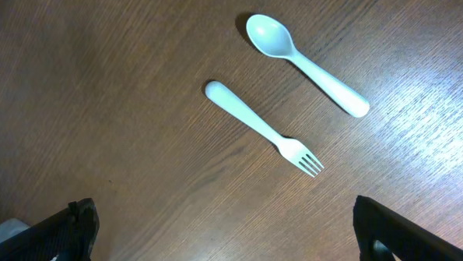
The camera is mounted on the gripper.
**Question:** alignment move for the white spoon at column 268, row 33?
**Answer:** right by 0.050 metres, up by 0.044 metres

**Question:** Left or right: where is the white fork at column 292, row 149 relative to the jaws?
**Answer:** right

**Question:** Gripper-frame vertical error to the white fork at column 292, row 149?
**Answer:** down by 0.081 metres

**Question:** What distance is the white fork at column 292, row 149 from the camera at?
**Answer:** about 0.292 metres

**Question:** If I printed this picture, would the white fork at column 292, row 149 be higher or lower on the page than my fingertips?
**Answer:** higher

